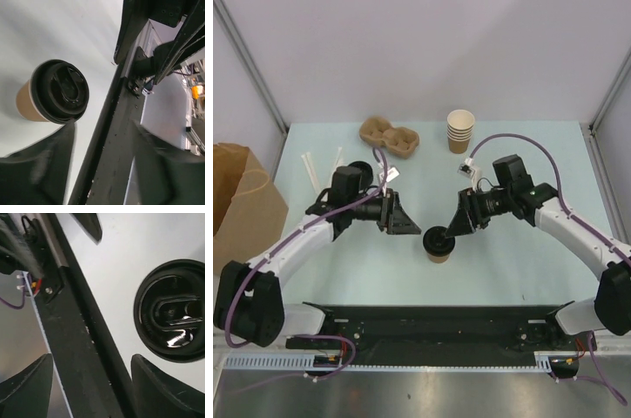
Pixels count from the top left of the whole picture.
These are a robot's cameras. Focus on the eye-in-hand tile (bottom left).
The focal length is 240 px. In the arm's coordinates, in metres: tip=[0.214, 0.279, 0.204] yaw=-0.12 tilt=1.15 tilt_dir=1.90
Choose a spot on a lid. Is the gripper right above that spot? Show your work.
Lid: at (183, 318)
Spot straight below the gripper: (161, 353)
Gap right in the image ~ 0.024 m
Gap up in the image ~ 0.029 m
Image right, in the arm's axes = (cos(yaw), sin(yaw)) = (cos(-0.12), sin(-0.12)) = (0.993, -0.120)
Image up, in the arm's axes = (-sin(yaw), cos(yaw)) = (0.120, 0.993)
Move = gap right * image right + gap up * image up = 0.024 * (0.993, -0.120) + 0.029 * (0.120, 0.993) = (0.027, 0.026) m
Goal = tip + move = (0.214, 0.279) + (0.027, 0.026) = (0.241, 0.305) m
Length of the move = sqrt(0.027**2 + 0.026**2) = 0.037 m
Lined up (within 0.02 m)? 0.037 >= 0.02, so no
